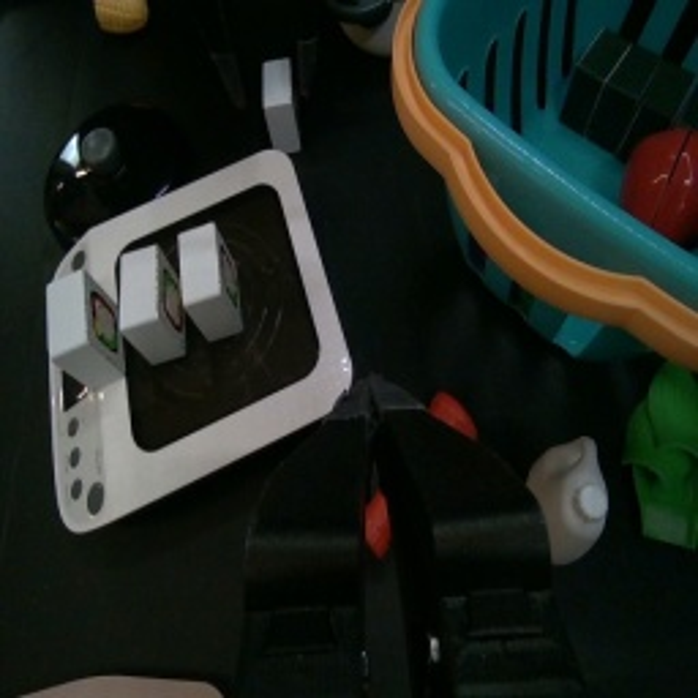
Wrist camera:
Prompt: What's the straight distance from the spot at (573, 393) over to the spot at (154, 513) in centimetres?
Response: Somewhere around 28.5 centimeters.

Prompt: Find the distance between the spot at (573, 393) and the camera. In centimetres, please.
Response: About 28.4 centimeters.

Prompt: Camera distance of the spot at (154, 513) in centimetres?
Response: 28.1 centimeters, roughly.

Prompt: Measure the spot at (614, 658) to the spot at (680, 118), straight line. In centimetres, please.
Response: Close to 27.7 centimeters.

